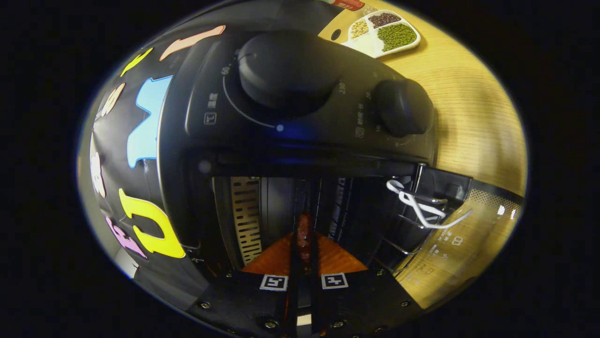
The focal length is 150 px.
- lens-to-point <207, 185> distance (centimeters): 5.1
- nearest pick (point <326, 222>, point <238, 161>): point <238, 161>
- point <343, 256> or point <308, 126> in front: point <308, 126>
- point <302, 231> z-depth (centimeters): 11.4
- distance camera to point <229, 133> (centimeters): 4.4
